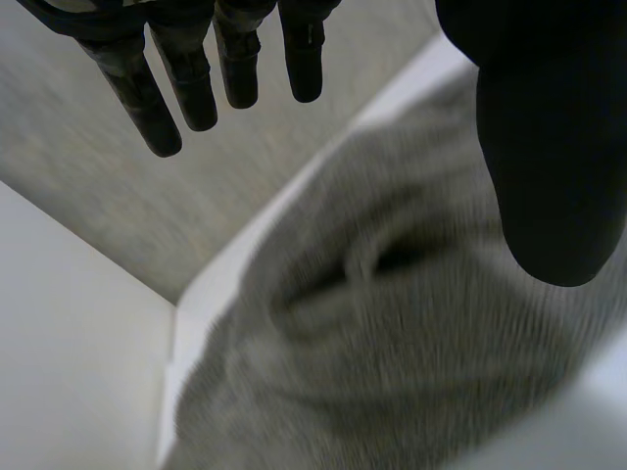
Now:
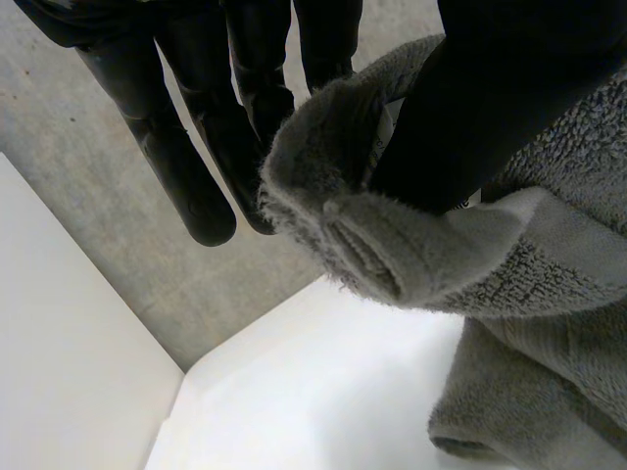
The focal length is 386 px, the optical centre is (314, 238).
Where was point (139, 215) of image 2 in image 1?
[51, 98]
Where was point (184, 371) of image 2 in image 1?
[174, 304]
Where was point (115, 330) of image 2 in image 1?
[61, 263]
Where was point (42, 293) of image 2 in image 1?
out of view
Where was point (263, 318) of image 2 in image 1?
[261, 216]
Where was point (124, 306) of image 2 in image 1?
[68, 234]
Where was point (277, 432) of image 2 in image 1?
hidden
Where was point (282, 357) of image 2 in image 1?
hidden
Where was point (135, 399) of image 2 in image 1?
[119, 346]
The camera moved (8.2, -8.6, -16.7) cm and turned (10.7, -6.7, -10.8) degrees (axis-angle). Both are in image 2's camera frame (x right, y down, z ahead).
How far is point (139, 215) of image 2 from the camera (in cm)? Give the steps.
Match in image 1: (51, 98)
Lens distortion: small
With the camera's turn undone = (51, 98) rotated by (-10.7, 6.7, 10.8) degrees = (145, 144)
Disparity in y = 144 - 215 = -71 px
Pixels from centre = 144 - 238 = -94 px
Depth = (focal length × move down - pixels from centre × move ahead) / disparity = (386 × (-8.6) - (-94) × (-16.7)) / (-71) = (-3319.6 - 1569.8) / (-71) = -4889.4 / (-71) = 68.9 cm
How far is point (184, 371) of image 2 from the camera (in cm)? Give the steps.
Match in image 1: (174, 304)
Lens distortion: small
With the camera's turn undone = (174, 304) rotated by (-10.7, 6.7, 10.8) degrees = (202, 353)
Disparity in x = 202 - 184 = 18 px
Pixels from centre = 202 - 314 = -112 px
Depth = (focal length × move right - pixels from centre × move ahead) / disparity = (386 × 8.2 - (-112) × (-16.7)) / 18 = (3165.2 - 1870.4) / 18 = 1294.8 / 18 = 71.9 cm
